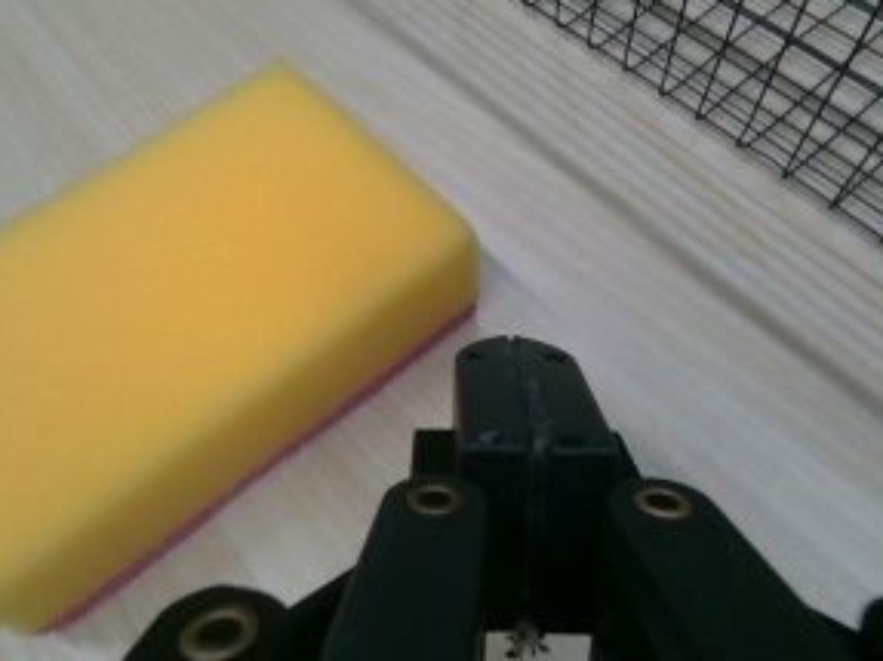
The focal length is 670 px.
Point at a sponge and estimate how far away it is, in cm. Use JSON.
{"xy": [115, 358], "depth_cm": 12.3}
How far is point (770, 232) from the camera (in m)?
0.16
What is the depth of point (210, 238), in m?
0.13
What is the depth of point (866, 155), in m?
0.16
